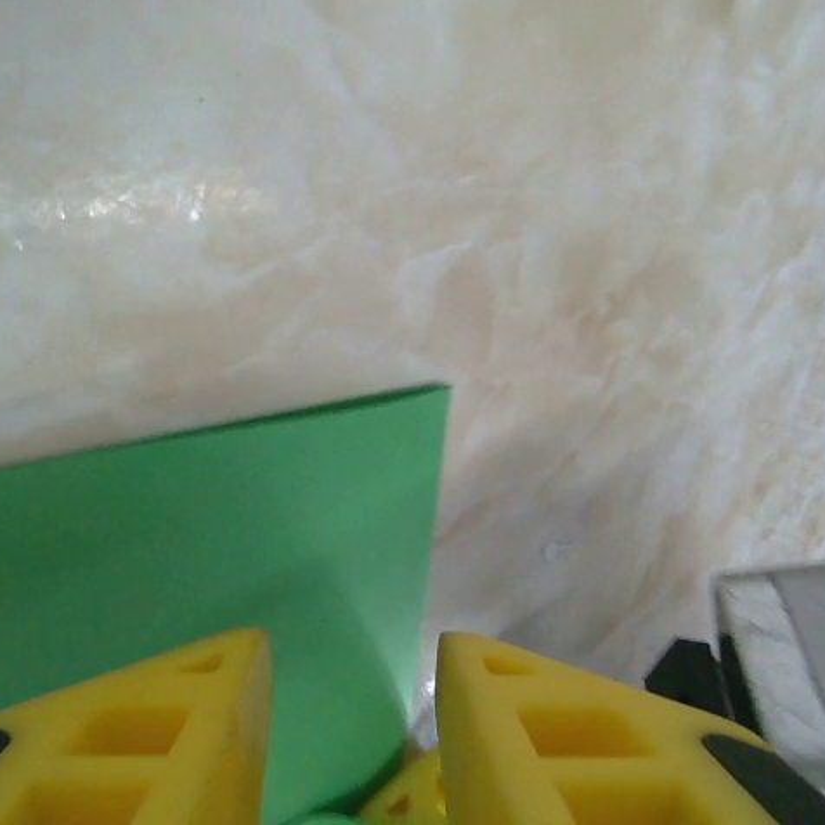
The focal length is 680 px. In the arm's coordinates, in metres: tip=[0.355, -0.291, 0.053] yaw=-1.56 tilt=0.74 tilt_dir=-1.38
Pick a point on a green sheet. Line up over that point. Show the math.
Green sheet: pixel (66, 569)
Going straight down, the gripper lands at: (215, 559)
Error right in the image ≈ -0.025 m
Error up in the image ≈ 0.008 m
Image right, in the arm's axes = (cos(yaw), sin(yaw)) = (cos(-1.56), sin(-1.56)) = (0.011, -1.000)
Image up, in the arm's axes = (-sin(yaw), cos(yaw)) = (1.000, 0.011)
Move = error right · image right + error up · image up = -0.025 · (0.011, -1.000) + 0.008 · (1.000, 0.011) = (0.008, 0.025) m
New position = tip + move = (0.355, -0.291) + (0.008, 0.025) = (0.363, -0.266) m
Length of the move = √(0.008² + 0.025²) = 0.026 m
Lined up to begin with (within 0.02 m)? 0.026 ≥ 0.02, so no
